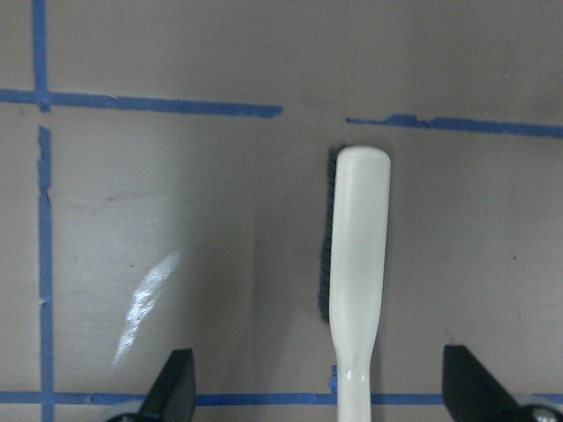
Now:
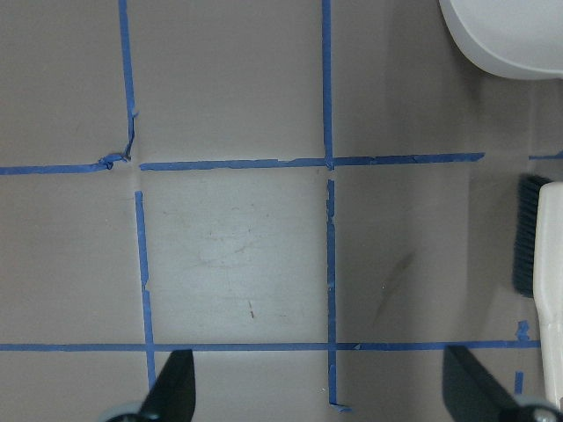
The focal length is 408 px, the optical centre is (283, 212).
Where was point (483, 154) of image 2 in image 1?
[280, 108]
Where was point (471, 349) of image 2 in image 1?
[259, 406]
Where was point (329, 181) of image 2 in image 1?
[41, 130]
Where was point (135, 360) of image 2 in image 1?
out of view
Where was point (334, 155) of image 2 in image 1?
[50, 87]
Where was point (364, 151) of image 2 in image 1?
[98, 88]
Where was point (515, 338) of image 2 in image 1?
[328, 389]
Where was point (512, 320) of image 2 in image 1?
[322, 363]
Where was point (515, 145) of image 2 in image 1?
[325, 100]
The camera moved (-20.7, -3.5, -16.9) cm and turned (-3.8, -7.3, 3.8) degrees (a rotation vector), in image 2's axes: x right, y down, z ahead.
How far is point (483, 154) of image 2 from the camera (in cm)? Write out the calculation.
Same point in image 1: (280, 108)
Lens distortion: small
With the camera's turn undone = (280, 108) rotated by (3.8, 7.3, -3.8) degrees = (325, 77)
Parallax in x = 325 - 483 = -158 px
Pixels from centre = 325 - 283 = 42 px
Depth = (focal length * move right - pixels from centre * move ahead) / parallax = (408 * (-20.7) - 42 * (-16.9)) / (-158) = (-8445.6 - (-709.8)) / (-158) = -7735.8 / (-158) = 49.0 cm
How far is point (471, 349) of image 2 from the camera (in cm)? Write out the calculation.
Same point in image 1: (259, 406)
Lens distortion: small
With the camera's turn undone = (259, 406) rotated by (3.8, 7.3, -3.8) degrees = (323, 374)
Parallax in x = 323 - 471 = -148 px
Pixels from centre = 323 - 283 = 40 px
Depth = (focal length * move right - pixels from centre * move ahead) / parallax = (408 * (-20.7) - 40 * (-16.9)) / (-148) = (-8445.6 - (-676)) / (-148) = -7769.6 / (-148) = 52.5 cm
